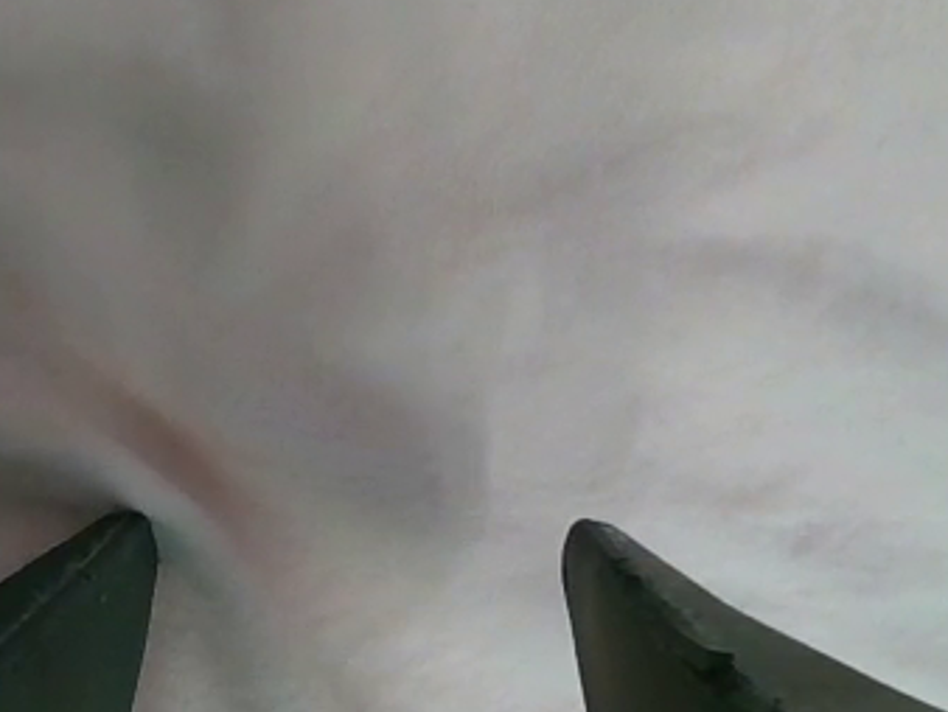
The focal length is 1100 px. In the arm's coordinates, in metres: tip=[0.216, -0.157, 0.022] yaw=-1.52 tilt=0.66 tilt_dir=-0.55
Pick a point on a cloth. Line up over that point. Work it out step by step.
Cloth: pixel (371, 158)
Spot straight below the gripper: (314, 516)
Gap right in the picture ~ 0.008 m
Gap up in the picture ~ 0.052 m
Picture right, in the arm's axes = (cos(yaw), sin(yaw)) = (cos(-1.52), sin(-1.52)) = (0.051, -0.999)
Picture up, in the arm's axes = (-sin(yaw), cos(yaw)) = (0.999, 0.051)
Move = gap right * picture right + gap up * picture up = 0.008 * (0.051, -0.999) + 0.052 * (0.999, 0.051) = (0.052, -0.005) m
New position = tip + move = (0.216, -0.157) + (0.052, -0.005) = (0.268, -0.162) m
Distance to move = sqrt(0.052**2 + (-0.005)**2) = 0.052 m
Lined up to begin with (within 0.02 m)? 0.052 >= 0.02, so no
